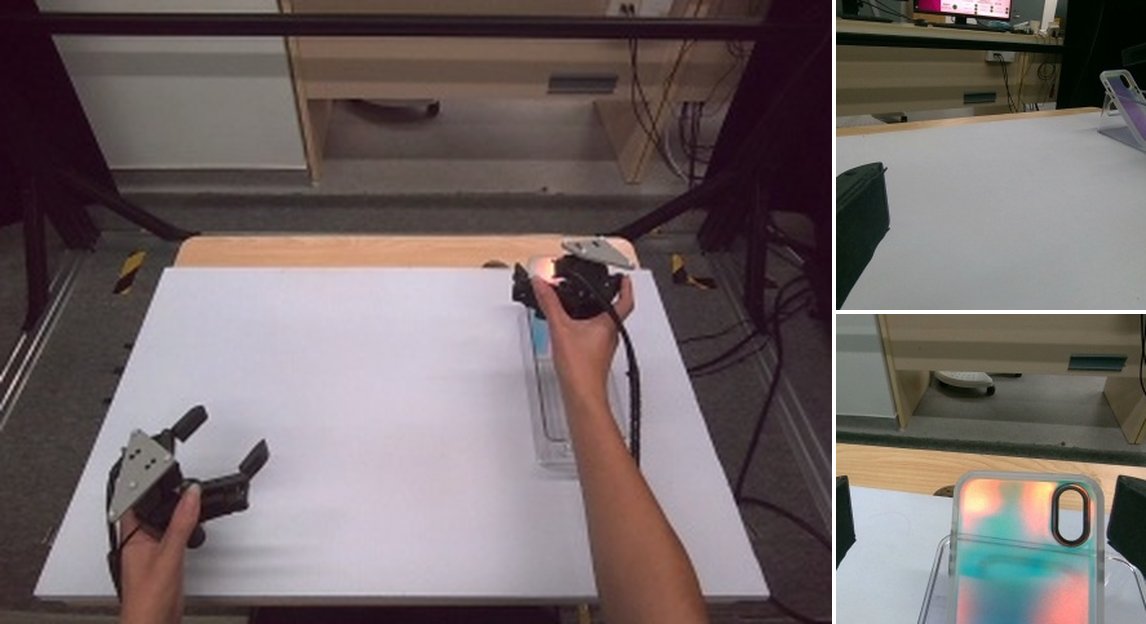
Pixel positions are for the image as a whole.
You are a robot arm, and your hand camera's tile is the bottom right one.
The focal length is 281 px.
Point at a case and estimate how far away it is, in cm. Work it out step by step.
Location: (1029, 552)
Opposite edges: (950, 547), (1102, 547)
Size in the image = 1102 - 950 = 152 px
Real size ~ 7.6 cm
Depth = focal length * real size / size in the image = 281 * 7.6 / 152 = 14.0 cm
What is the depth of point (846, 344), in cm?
126.5
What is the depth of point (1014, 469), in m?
0.326
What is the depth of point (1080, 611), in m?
0.135
